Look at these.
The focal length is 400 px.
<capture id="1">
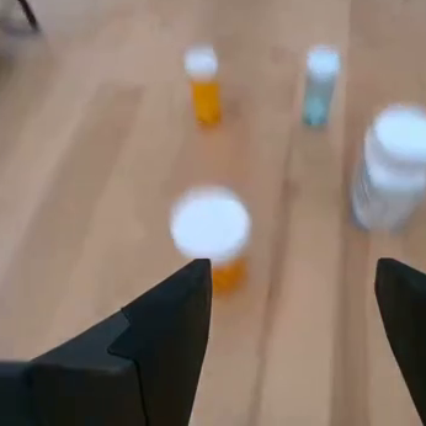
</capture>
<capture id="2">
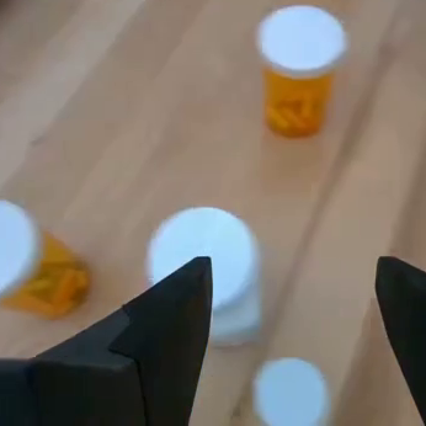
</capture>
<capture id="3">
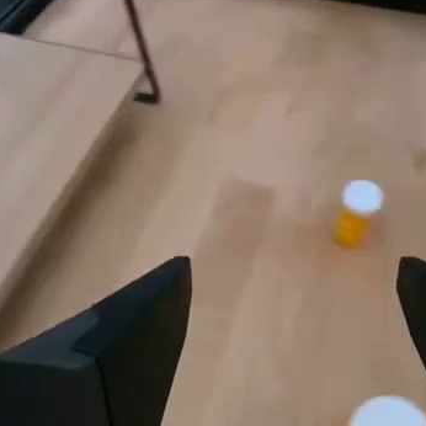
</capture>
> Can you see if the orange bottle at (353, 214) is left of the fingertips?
No
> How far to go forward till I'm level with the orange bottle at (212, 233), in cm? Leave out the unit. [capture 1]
10.8
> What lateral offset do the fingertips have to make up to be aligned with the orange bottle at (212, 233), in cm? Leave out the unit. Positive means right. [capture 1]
-3.5
